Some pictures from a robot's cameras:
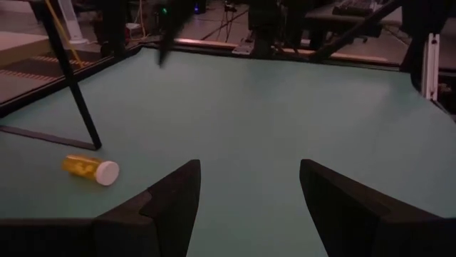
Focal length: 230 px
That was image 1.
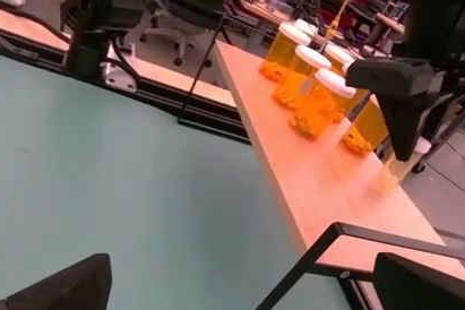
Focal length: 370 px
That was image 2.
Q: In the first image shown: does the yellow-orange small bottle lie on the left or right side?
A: left
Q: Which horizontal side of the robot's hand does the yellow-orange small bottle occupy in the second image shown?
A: right
